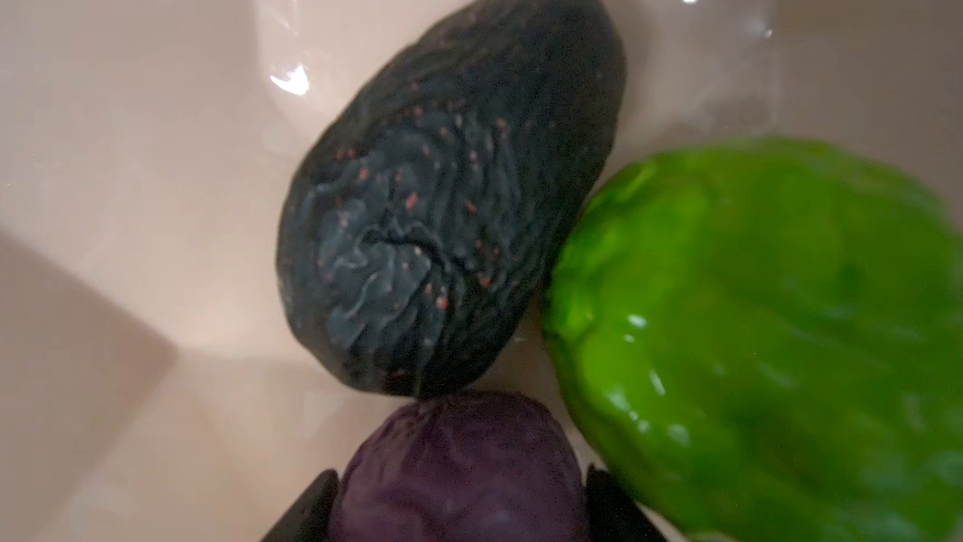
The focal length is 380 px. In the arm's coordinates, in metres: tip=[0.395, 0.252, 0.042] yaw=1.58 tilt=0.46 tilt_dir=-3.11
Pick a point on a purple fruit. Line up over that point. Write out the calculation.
Purple fruit: at (459, 508)
Where the gripper would land: (462, 492)
Error right in the image ≈ 0.000 m
Error up in the image ≈ 0.012 m, after correcting for the viewing angle (in raw pixels, the point is below the landing spot)
Image right, in the arm's axes = (cos(yaw), sin(yaw)) = (cos(1.58), sin(1.58)) = (-0.009, 1.000)
Image up, in the arm's axes = (-sin(yaw), cos(yaw)) = (-1.000, -0.009)
Move = error right × image right + error up × image up = 0.000 × (-0.009, 1.000) + 0.012 × (-1.000, -0.009) = (-0.012, 0.000) m
New position = tip + move = (0.395, 0.252) + (-0.012, 0.000) = (0.383, 0.252) m
Distance to move = √((-0.012)² + 0.000²) = 0.012 m
Lined up before moving (within 0.02 m)? 0.012 < 0.02, so yes
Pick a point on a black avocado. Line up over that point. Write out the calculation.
Black avocado: at (448, 191)
Where the gripper would land: (462, 492)
Error right in the image ≈ -0.001 m
Error up in the image ≈ 0.064 m
Image right, in the arm's axes = (cos(yaw), sin(yaw)) = (cos(1.58), sin(1.58)) = (-0.009, 1.000)
Image up, in the arm's axes = (-sin(yaw), cos(yaw)) = (-1.000, -0.009)
Move = error right × image right + error up × image up = -0.001 × (-0.009, 1.000) + 0.064 × (-1.000, -0.009) = (-0.064, -0.002) m
New position = tip + move = (0.395, 0.252) + (-0.064, -0.002) = (0.331, 0.250) m
Distance to move = √((-0.064)² + (-0.002)²) = 0.064 m
Lined up before moving (within 0.02 m)? 0.064 ≥ 0.02, so no
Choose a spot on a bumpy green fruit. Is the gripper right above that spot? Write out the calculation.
Bumpy green fruit: at (794, 356)
Where the gripper would land: (462, 492)
Error right in the image ≈ 0.044 m
Error up in the image ≈ 0.041 m
Image right, in the arm's axes = (cos(yaw), sin(yaw)) = (cos(1.58), sin(1.58)) = (-0.009, 1.000)
Image up, in the arm's axes = (-sin(yaw), cos(yaw)) = (-1.000, -0.009)
Move = error right × image right + error up × image up = 0.044 × (-0.009, 1.000) + 0.041 × (-1.000, -0.009) = (-0.041, 0.044) m
New position = tip + move = (0.395, 0.252) + (-0.041, 0.044) = (0.354, 0.296) m
Distance to move = √((-0.041)² + 0.044²) = 0.060 m
Lined up (within 0.02 m)? 0.060 ≥ 0.02, so no
